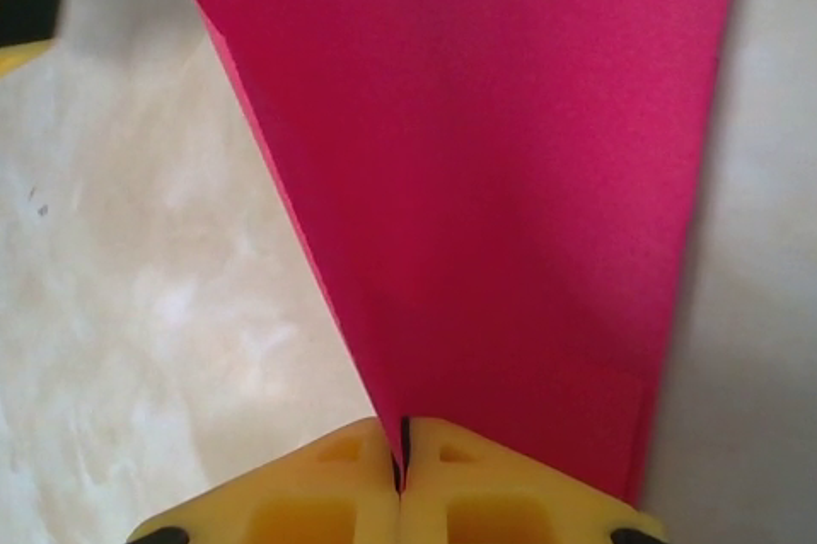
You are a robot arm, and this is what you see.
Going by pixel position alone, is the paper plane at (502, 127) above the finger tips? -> yes
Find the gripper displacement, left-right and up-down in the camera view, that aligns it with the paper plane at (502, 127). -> right 15 millimeters, up 38 millimeters
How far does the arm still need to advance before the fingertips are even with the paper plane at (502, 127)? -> roughly 29 millimeters
